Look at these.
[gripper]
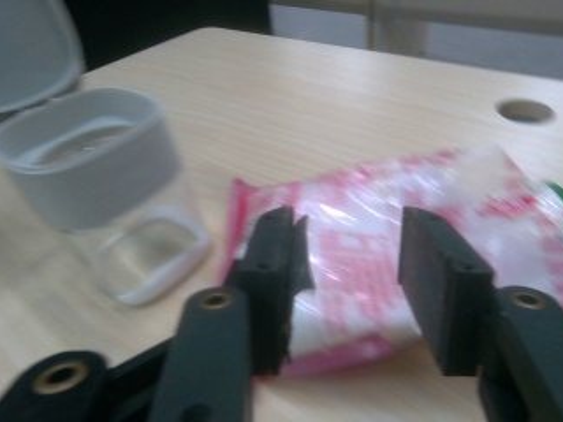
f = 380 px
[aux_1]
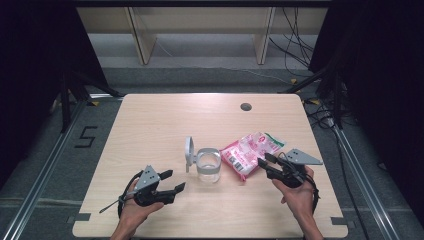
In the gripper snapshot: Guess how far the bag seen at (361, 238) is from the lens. Roughly 19.0 cm from the viewpoint.
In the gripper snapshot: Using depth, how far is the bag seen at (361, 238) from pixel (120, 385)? Somewhere around 14.3 cm.
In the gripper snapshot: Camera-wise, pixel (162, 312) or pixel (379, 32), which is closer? Pixel (162, 312).
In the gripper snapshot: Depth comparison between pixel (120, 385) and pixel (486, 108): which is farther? It's pixel (486, 108).
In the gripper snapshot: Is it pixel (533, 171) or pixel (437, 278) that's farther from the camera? My answer is pixel (533, 171).
